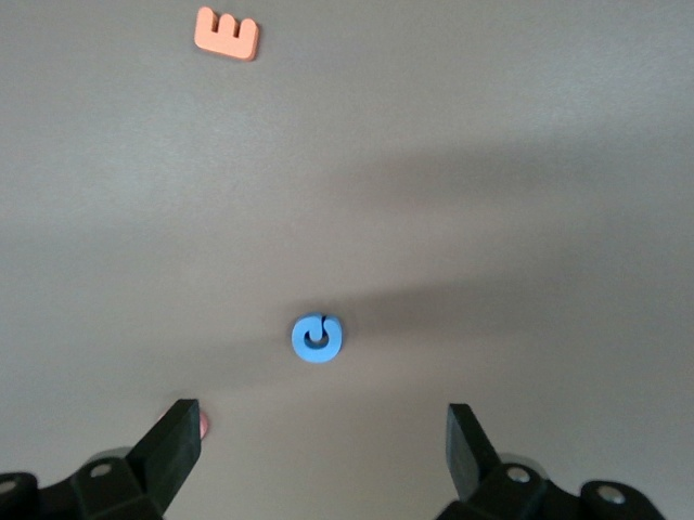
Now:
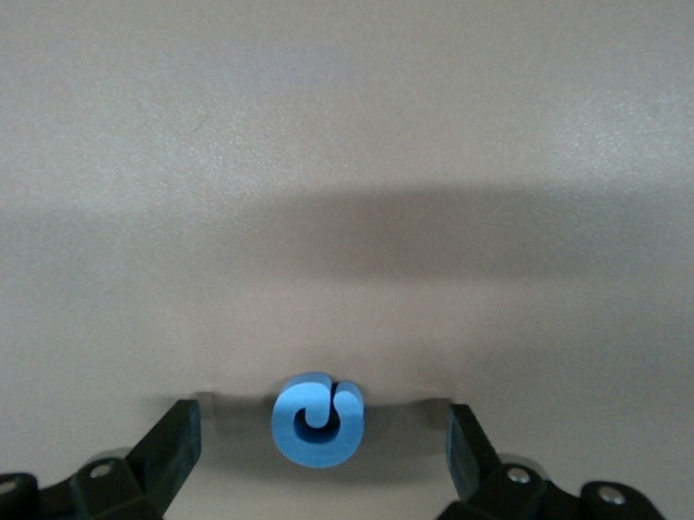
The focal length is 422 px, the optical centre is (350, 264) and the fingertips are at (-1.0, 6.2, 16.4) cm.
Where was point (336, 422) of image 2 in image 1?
[326, 337]
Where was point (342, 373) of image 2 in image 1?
[333, 308]
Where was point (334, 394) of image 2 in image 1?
[323, 321]
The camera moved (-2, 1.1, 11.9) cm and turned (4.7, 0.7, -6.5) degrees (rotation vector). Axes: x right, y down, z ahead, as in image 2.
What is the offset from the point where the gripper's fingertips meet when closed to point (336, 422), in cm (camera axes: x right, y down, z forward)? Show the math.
Same point in image 1: (326, 337)
Lens distortion: small
Without the rotation = (326, 337) rotated by (-4.7, -0.7, 6.5) degrees = (310, 370)
Shift in y = 370 - 422 = -52 px
Pixels from centre = 370 - 264 = 106 px
Depth = (focal length * move down - pixels from centre * move ahead) / shift = (422 * 1.1 - 106 * 11.9) / (-52) = (464.2 - 1261.4) / (-52) = -797.2 / (-52) = 15.3 cm
Right of the camera = (x - centre x) * depth / focal length = (336 - 350) * 15.3 / 422 = -0.5 cm
Down from the camera = (y - centre y) * depth / focal length = (422 - 264) * 15.3 / 422 = 5.7 cm
Offset = (right, down, depth) - fingertips = (-0.5, 5.7, 15.3) - (-1.0, 6.2, 16.4) = (0.5, -0.5, -1.1) cm
Between the fingers? yes
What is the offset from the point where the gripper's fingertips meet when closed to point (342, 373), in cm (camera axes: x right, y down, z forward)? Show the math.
Same point in image 1: (333, 308)
Lens distortion: small
Without the rotation = (333, 308) rotated by (-4.7, -0.7, 6.5) degrees = (321, 341)
Shift in y = 341 - 373 = -32 px
Pixels from centre = 341 - 264 = 77 px
Depth = (focal length * move down - pixels from centre * move ahead) / shift = (422 * 1.1 - 77 * 11.9) / (-32) = (464.2 - 916.3) / (-32) = -452.1 / (-32) = 14.1 cm
Right of the camera = (x - centre x) * depth / focal length = (342 - 350) * 14.1 / 422 = -0.3 cm
Down from the camera = (y - centre y) * depth / focal length = (373 - 264) * 14.1 / 422 = 3.6 cm
Offset = (right, down, depth) - fingertips = (-0.3, 3.6, 14.1) - (-1.0, 6.2, 16.4) = (0.7, -2.6, -2.3) cm
Between the fingers? no
